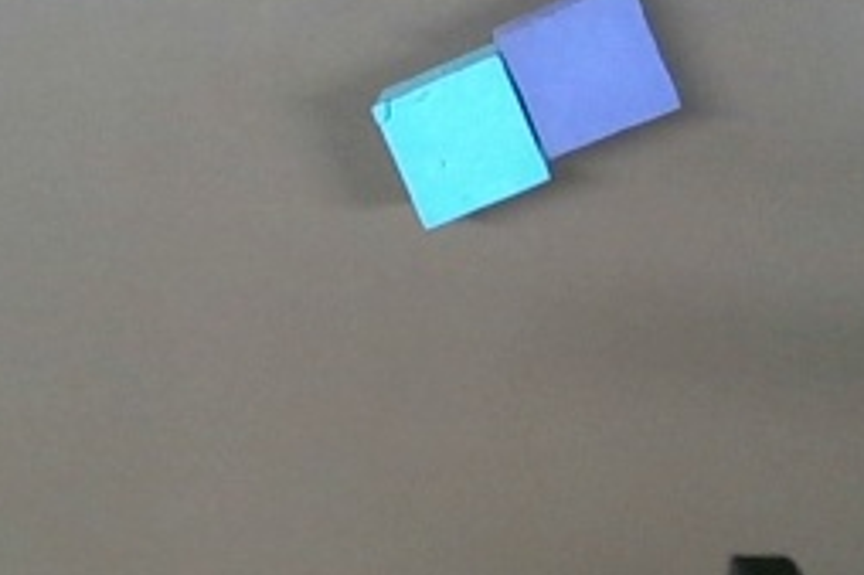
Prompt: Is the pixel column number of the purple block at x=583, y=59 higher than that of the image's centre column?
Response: Yes.

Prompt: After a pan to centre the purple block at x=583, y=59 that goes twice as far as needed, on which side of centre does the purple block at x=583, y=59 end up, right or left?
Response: Left.

